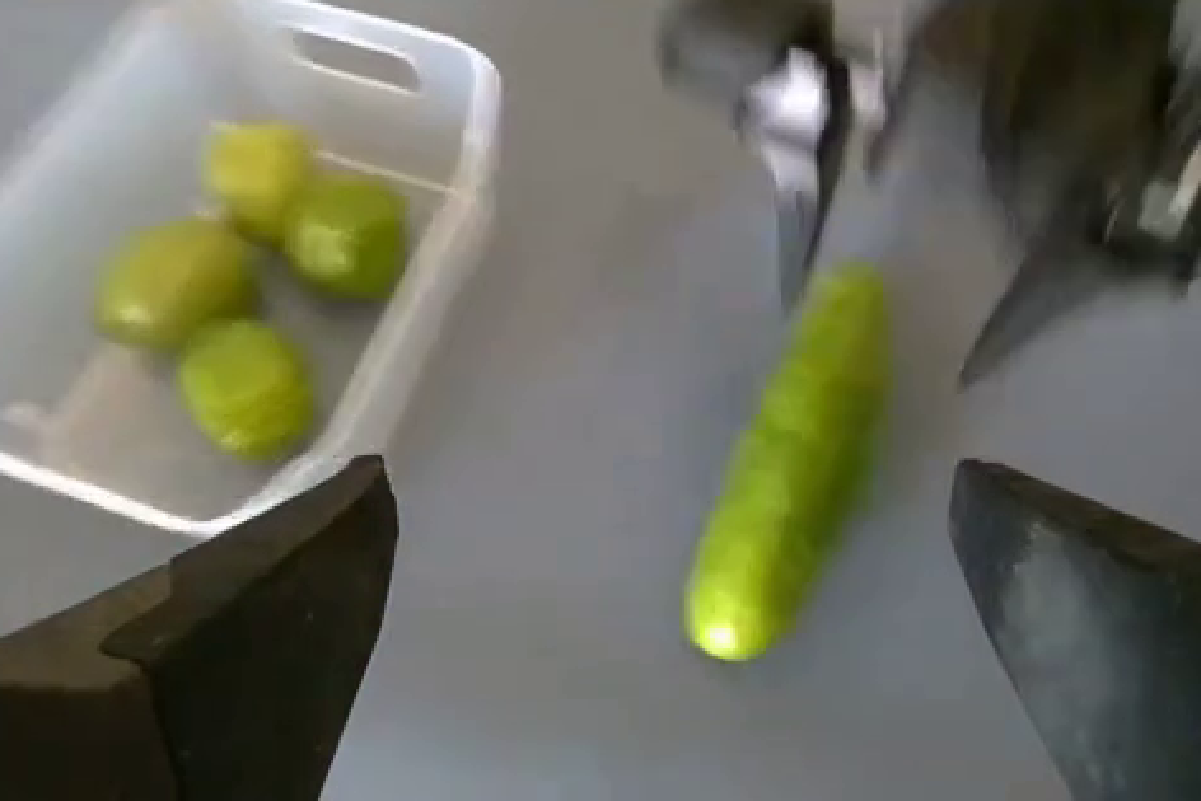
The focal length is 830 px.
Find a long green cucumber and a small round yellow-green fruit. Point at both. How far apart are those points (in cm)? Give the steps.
Long green cucumber: at (792, 484), depth ≈ 28.5 cm
Small round yellow-green fruit: at (245, 372), depth ≈ 28.5 cm
Offset in the image plane ≈ 19.4 cm
Depth offset = 28.5 − 28.5 = 0.0 cm
Straight-line distance = √(offset in the image plane² + depth offset²) = √(19.4² + 0.0²) = 19.4 cm
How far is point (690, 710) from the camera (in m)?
0.282
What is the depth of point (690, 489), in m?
0.318
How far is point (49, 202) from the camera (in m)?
0.288
